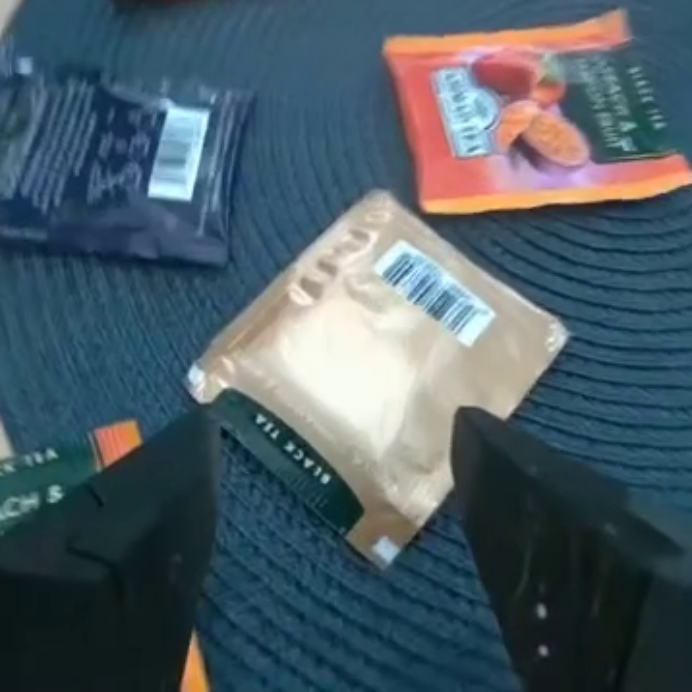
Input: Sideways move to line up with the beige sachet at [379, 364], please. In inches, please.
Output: 0.5 inches right, approximately.
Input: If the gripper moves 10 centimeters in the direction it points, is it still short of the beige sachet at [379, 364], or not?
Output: nope
